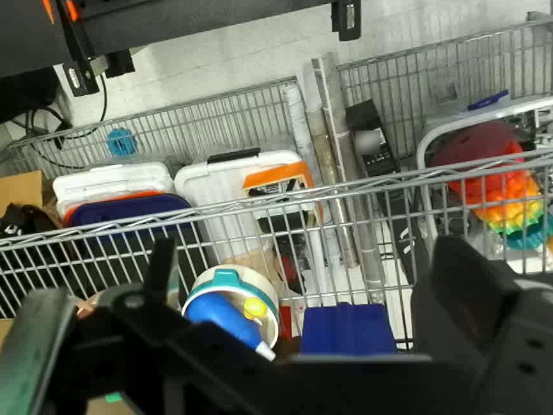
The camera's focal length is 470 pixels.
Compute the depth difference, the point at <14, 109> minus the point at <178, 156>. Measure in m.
About -0.198 meters
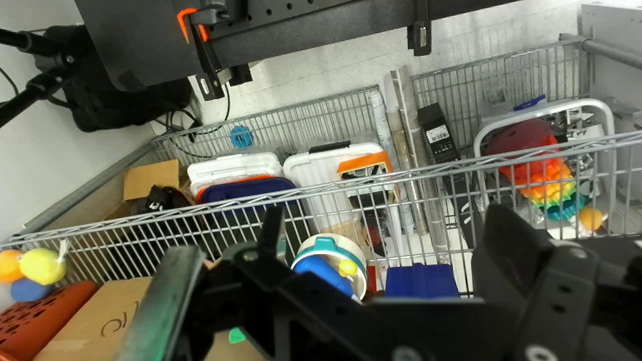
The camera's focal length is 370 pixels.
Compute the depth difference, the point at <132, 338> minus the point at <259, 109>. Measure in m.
About -1.217 meters
